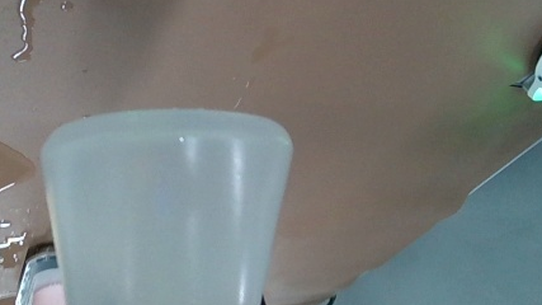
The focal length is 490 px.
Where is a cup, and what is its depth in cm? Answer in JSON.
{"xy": [164, 197], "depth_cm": 11.1}
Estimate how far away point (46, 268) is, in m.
0.570
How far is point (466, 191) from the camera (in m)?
0.843
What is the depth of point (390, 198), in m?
0.775
